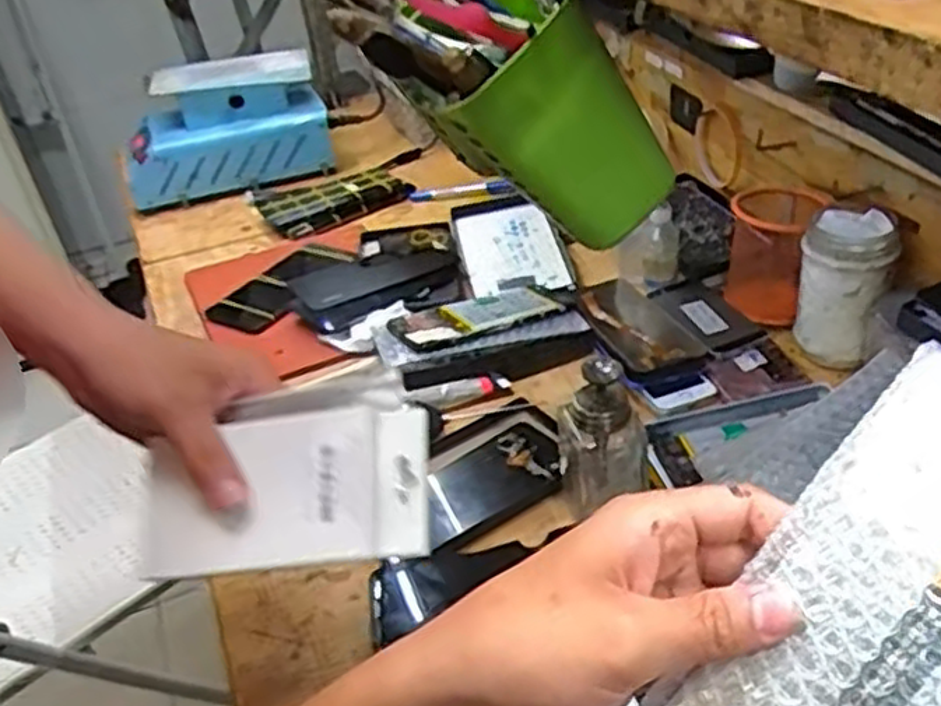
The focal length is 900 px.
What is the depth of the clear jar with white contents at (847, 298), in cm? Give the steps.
Opposite edges: (873, 207), (816, 363)
Physical size ≈ 14.0 cm
Size in the image = √((873 - 816)² + (363 - 207)²) = 166 px
Depth = focal length × physical size / size in the image = 900 × 14.0 / 166 = 75.9 cm
